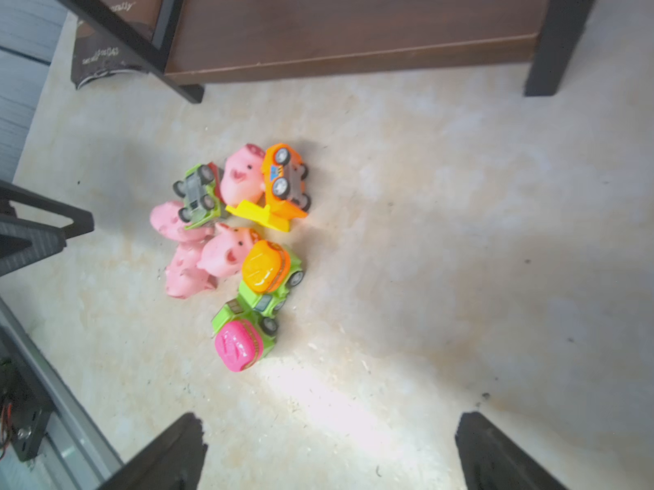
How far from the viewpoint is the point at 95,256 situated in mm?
326

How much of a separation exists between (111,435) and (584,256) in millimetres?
399

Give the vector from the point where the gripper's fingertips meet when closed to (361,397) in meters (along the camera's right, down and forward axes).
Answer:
(0.014, 0.033, 0.073)

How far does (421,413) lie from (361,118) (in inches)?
7.03

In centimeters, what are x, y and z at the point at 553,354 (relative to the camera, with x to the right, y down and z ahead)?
(10.9, 4.9, 12.8)

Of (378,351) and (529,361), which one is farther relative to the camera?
(378,351)

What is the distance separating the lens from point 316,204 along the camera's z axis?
20.1cm

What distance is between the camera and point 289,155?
0.614ft

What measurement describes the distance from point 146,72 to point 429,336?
0.401 meters

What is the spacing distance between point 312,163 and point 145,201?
20.4 cm

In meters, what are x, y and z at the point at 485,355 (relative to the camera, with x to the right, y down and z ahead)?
(0.083, 0.054, 0.140)

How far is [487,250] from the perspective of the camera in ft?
0.483

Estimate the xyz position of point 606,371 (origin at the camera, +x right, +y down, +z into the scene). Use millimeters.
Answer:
(126, 53, 118)

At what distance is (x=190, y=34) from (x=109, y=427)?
0.348m

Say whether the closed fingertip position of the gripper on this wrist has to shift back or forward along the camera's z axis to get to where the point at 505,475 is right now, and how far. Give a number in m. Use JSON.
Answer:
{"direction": "back", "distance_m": 0.027}

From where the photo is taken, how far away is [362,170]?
0.618ft

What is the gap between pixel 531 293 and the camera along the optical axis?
0.135m

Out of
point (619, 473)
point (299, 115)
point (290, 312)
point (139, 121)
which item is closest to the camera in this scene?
point (619, 473)

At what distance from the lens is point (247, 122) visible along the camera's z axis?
9.68 inches

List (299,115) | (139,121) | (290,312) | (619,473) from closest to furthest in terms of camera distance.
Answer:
(619,473) < (290,312) < (299,115) < (139,121)

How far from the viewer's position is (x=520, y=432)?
128mm

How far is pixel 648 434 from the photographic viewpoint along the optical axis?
0.358ft

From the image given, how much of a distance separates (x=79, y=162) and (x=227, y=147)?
0.896ft

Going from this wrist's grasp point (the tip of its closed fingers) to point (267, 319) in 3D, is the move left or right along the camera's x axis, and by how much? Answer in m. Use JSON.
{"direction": "left", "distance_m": 0.049}

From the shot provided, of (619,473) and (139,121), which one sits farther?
(139,121)

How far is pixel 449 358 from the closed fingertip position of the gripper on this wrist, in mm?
81

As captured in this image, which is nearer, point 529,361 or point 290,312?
point 529,361
